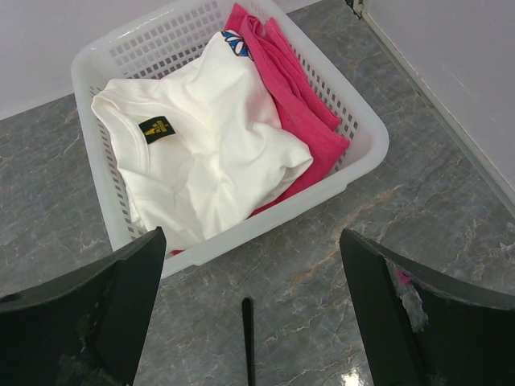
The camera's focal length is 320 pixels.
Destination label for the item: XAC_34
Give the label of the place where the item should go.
XAC_34

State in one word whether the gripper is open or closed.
Open

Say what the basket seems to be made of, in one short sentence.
The basket seems to be made of plastic.

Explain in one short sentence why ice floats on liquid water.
Ice floats because it is less dense than liquid water.

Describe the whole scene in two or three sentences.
A white perforated basket sits on a dark grey, marbled floor next to a pale wall. Inside it are a white garment with a dark label and a bright pink cloth. Two black gripper fingers reach in from the bottom of the view, with a thin dark rod-like shape between them.

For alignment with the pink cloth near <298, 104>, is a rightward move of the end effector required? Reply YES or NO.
YES.

